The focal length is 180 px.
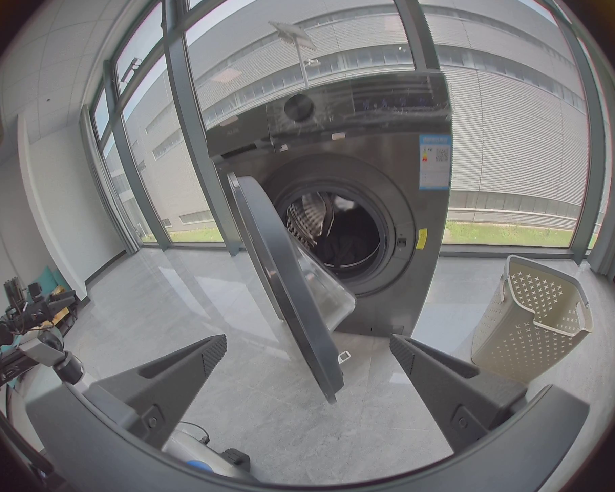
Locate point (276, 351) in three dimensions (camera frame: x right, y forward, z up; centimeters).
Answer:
(-13.3, 68.0, -45.2)

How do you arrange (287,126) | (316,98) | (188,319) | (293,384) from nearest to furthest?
(316,98)
(287,126)
(293,384)
(188,319)

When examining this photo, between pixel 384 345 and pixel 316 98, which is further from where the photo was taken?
pixel 384 345

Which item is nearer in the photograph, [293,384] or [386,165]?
[386,165]

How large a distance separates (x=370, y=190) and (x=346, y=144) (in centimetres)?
10.9

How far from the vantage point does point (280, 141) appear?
349mm

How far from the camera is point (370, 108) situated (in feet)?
0.860

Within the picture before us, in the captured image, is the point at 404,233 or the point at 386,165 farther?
the point at 404,233

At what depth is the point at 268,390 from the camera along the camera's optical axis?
0.534 m

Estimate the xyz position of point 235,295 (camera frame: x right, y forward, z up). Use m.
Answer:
(-0.450, 1.033, -0.312)

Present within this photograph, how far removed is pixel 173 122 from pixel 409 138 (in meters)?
1.799

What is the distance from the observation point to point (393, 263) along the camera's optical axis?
44.0 centimetres

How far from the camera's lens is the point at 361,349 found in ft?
2.033

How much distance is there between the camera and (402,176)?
0.318 m

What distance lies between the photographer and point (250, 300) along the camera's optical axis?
97.5cm

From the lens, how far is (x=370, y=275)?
19.22 inches

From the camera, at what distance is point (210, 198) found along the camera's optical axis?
1.202 metres

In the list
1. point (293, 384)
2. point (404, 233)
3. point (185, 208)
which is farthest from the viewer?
point (185, 208)

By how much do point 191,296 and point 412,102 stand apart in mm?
1477

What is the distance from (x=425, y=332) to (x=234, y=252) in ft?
4.758

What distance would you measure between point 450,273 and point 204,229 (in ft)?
7.007

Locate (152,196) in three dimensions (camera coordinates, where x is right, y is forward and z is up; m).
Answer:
(-1.934, 1.710, 0.627)

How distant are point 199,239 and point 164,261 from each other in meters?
0.540
